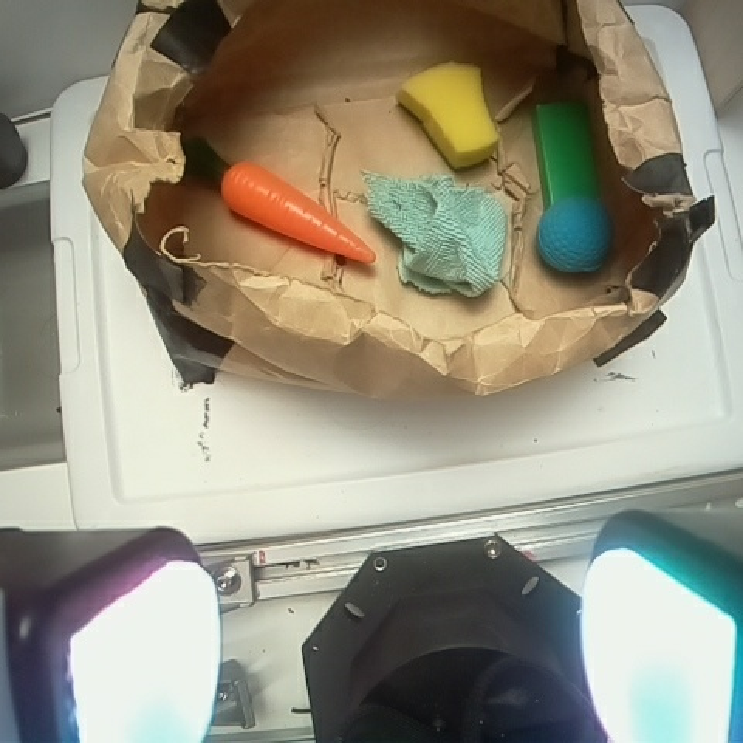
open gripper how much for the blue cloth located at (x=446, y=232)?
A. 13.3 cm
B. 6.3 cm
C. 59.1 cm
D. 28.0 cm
B.
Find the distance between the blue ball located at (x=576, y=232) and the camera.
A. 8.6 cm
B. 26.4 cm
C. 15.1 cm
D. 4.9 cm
B.
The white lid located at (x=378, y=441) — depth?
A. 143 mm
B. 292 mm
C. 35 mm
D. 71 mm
B.
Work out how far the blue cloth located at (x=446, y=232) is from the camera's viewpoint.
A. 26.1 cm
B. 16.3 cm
A.
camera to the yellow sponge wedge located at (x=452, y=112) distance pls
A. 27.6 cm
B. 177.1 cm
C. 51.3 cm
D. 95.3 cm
A.
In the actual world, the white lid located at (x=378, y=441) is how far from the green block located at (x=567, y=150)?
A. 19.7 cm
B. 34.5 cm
A.
